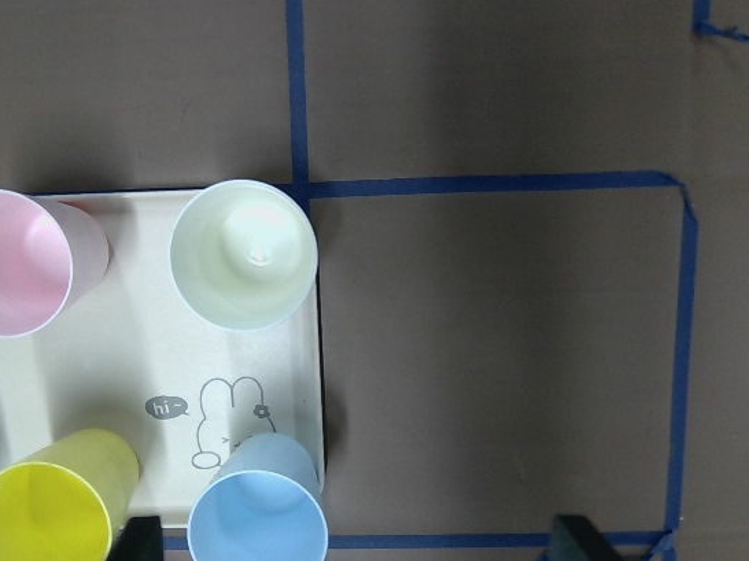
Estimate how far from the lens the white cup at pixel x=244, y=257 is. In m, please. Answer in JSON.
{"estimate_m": 0.401}
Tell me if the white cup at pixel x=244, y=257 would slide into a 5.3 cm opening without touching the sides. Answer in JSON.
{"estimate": false}
